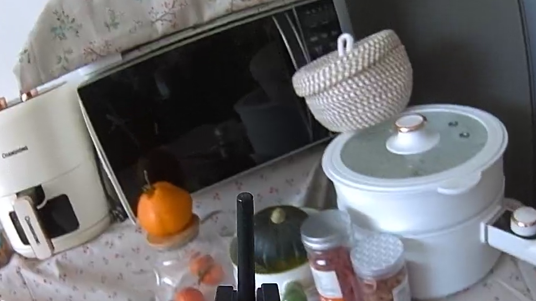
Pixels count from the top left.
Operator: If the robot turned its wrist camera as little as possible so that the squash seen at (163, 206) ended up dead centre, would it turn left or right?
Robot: left
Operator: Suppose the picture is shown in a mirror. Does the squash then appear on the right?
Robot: yes
